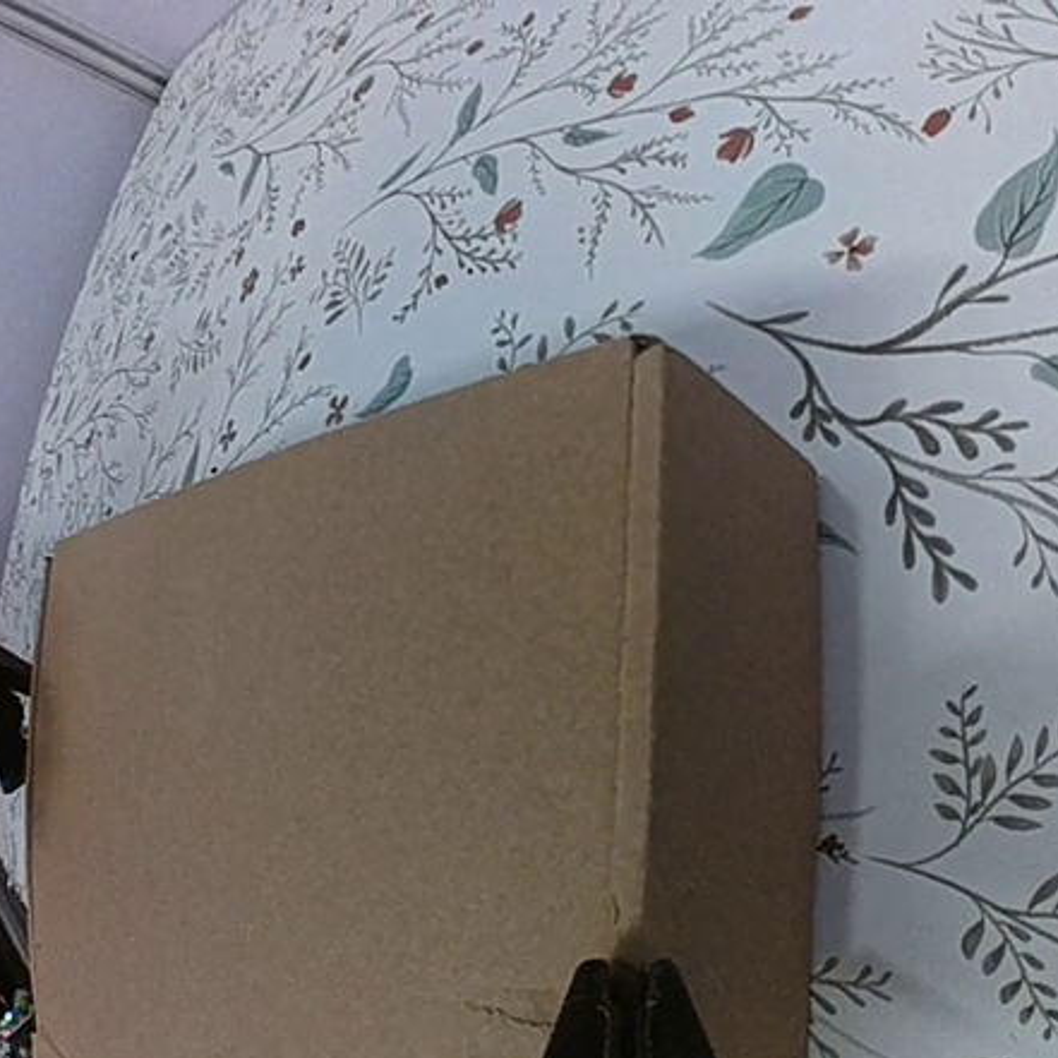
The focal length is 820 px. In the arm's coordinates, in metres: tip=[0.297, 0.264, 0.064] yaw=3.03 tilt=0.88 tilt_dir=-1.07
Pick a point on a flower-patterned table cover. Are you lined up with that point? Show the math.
Flower-patterned table cover: pixel (1032, 257)
Spot straight below the gripper: (717, 955)
Offset right in the picture ~ 0.059 m
Offset up in the picture ~ 0.119 m
Picture right, in the arm's axes = (cos(yaw), sin(yaw)) = (cos(3.03), sin(3.03)) = (-0.994, 0.111)
Picture up, in the arm's axes = (-sin(yaw), cos(yaw)) = (-0.111, -0.994)
Move = offset right * picture right + offset up * picture up = 0.059 * (-0.994, 0.111) + 0.119 * (-0.111, -0.994) = (-0.072, -0.112) m
New position = tip + move = (0.297, 0.264) + (-0.072, -0.112) = (0.225, 0.152) m
Length of the move = sqrt((-0.072)**2 + (-0.112)**2) = 0.133 m
Lined up (within 0.02 m)? 0.133 >= 0.02, so no
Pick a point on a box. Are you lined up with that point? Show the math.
Box: pixel (430, 708)
Spot straight below the gripper: (717, 955)
Offset right in the picture ~ -0.037 m
Offset up in the picture ~ 0.039 m
Picture right, in the arm's axes = (cos(yaw), sin(yaw)) = (cos(3.03), sin(3.03)) = (-0.994, 0.111)
Picture up, in the arm's axes = (-sin(yaw), cos(yaw)) = (-0.111, -0.994)
Move = offset right * picture right + offset up * picture up = -0.037 * (-0.994, 0.111) + 0.039 * (-0.111, -0.994) = (0.032, -0.043) m
New position = tip + move = (0.297, 0.264) + (0.032, -0.043) = (0.329, 0.221) m
Length of the move = sqrt(0.032**2 + (-0.043)**2) = 0.054 m
Lined up (within 0.02 m)? 0.054 >= 0.02, so no
